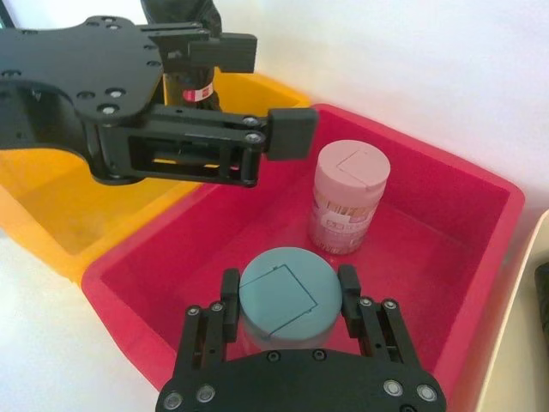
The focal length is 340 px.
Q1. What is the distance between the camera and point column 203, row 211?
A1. 0.229 m

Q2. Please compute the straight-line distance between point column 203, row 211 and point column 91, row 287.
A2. 0.082 m

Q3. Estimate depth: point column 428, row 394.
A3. 0.097 m

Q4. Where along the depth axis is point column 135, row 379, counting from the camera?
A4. 0.210 m

